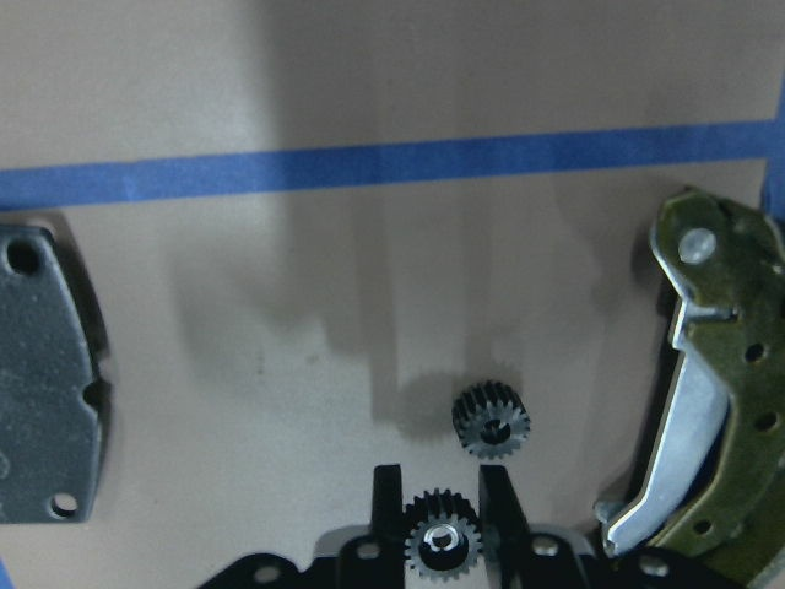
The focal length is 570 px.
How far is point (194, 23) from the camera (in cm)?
12.1
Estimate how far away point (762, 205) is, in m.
0.155
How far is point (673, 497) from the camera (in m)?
0.179
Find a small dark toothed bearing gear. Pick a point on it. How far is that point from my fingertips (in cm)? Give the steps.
Where the fingertips would meet: at (439, 500), depth ≈ 16.0 cm
Small dark toothed bearing gear: at (488, 414), depth ≈ 16.0 cm
Forward = object depth - fingertip depth = 16.0 - 16.0 = 0.0 cm
Right of the fingertips ≈ 1.4 cm
Down from the fingertips ≈ -2.4 cm
Distance = sqrt(forward^2 + right^2 + down^2) = sqrt(0.0^2 + 1.4^2 + (-2.4)^2) = 2.8 cm
